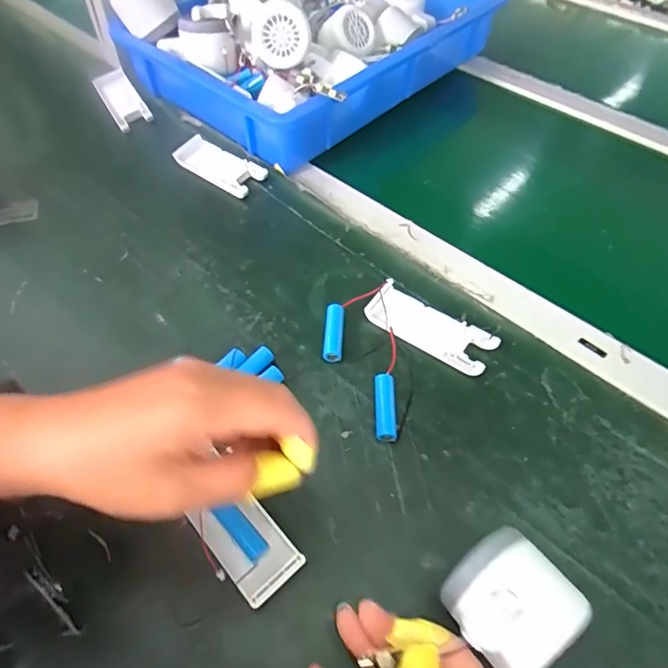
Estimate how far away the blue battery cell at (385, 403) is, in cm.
35.8
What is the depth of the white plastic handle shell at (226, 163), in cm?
51.7
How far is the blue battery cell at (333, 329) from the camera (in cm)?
39.3
